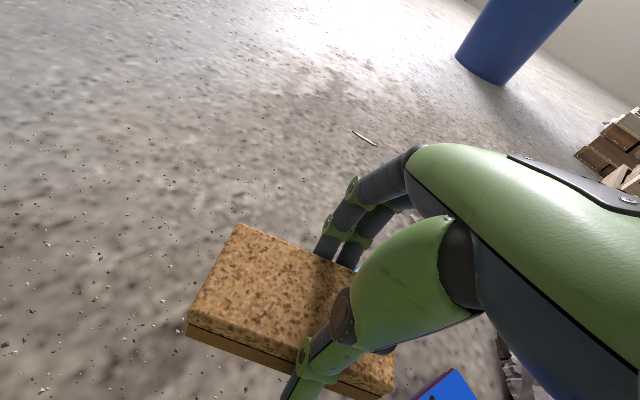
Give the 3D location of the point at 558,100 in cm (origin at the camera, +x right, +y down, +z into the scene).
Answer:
(115.0, -48.0, 153.3)

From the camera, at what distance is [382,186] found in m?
0.148

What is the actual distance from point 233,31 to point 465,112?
0.640 m

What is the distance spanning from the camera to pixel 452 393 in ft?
0.900

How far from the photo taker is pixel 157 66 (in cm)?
48.6

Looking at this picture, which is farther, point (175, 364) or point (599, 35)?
point (599, 35)

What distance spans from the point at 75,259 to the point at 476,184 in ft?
1.013

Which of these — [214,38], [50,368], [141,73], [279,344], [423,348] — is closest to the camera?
[279,344]

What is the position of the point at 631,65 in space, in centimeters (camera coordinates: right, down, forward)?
(246.4, -106.4, 251.5)

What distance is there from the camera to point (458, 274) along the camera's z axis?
0.074 m

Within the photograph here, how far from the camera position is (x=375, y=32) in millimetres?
1095

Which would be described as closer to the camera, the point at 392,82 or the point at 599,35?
the point at 392,82

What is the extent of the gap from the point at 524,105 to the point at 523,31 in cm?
25.9

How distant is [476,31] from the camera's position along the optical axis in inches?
47.10

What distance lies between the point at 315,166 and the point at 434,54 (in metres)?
0.994

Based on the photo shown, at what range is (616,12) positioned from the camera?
248.3 cm

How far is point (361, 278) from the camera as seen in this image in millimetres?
100

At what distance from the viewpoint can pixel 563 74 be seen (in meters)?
2.253

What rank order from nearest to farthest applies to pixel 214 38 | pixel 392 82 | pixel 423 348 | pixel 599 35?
1. pixel 423 348
2. pixel 214 38
3. pixel 392 82
4. pixel 599 35

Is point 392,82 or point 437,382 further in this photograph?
point 392,82

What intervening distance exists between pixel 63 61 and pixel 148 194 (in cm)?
25.0

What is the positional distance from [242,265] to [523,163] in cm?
13.9

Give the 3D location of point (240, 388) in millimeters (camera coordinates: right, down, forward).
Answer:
(-62, 147, 247)
